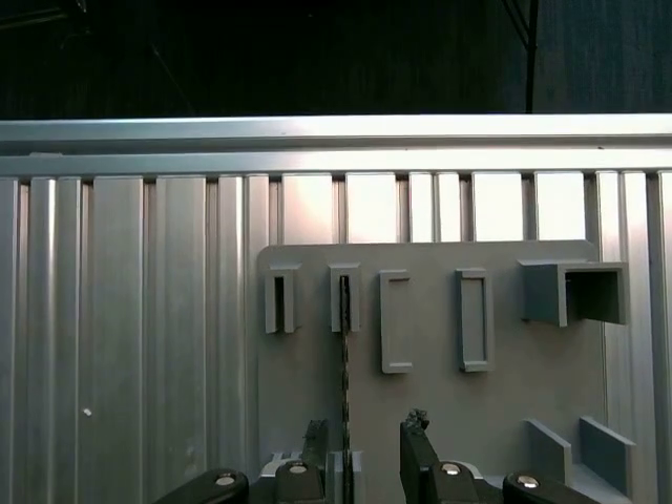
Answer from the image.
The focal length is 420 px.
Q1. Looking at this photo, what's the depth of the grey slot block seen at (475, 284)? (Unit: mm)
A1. about 242 millimetres

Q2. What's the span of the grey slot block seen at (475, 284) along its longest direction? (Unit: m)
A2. about 0.06 metres

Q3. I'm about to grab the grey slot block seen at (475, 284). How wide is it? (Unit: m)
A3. about 0.02 metres

